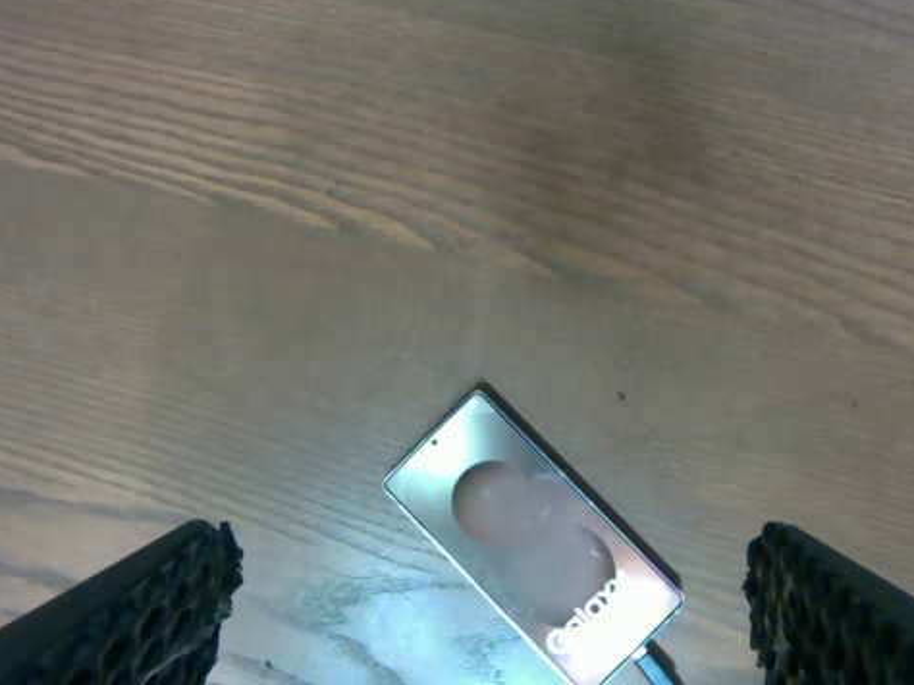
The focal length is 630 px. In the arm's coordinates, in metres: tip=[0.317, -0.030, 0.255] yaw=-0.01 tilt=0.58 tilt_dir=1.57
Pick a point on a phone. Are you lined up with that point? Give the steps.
Phone: pixel (492, 494)
Spot straight below the gripper: (493, 457)
Gap right in the image ≈ -0.001 m
Gap up in the image ≈ -0.021 m
Image right, in the arm's axes = (cos(yaw), sin(yaw)) = (cos(-0.01), sin(-0.01)) = (1.000, -0.010)
Image up, in the arm's axes = (-sin(yaw), cos(yaw)) = (0.010, 1.000)
Move = gap right · image right + gap up · image up = -0.001 · (1.000, -0.010) + (-0.021) · (0.010, 1.000) = (-0.001, -0.021) m
Target = tip + move = (0.317, -0.030) + (-0.001, -0.021) = (0.316, -0.051) m
Length of the move = √((-0.001)² + (-0.021)²) = 0.021 m
Lined up (within 0.02 m)? 0.021 ≥ 0.02, so no
